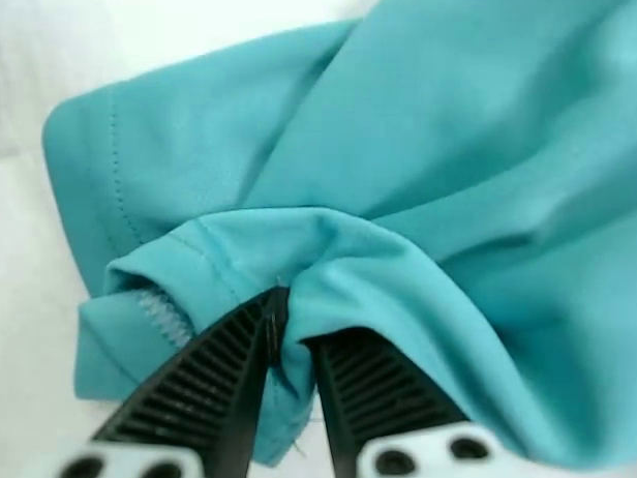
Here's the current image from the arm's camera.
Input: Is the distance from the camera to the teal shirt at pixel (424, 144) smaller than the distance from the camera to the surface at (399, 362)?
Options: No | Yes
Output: No
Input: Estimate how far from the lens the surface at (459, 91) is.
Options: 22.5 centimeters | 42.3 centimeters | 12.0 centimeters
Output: 12.0 centimeters
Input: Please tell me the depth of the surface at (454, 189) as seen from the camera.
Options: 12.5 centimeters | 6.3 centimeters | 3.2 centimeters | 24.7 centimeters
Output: 12.5 centimeters
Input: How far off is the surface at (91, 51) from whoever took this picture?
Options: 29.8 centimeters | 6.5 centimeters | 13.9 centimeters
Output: 13.9 centimeters
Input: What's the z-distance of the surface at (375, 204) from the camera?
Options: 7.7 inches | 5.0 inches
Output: 5.0 inches
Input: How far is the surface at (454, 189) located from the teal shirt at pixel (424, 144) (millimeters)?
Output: 15 millimeters
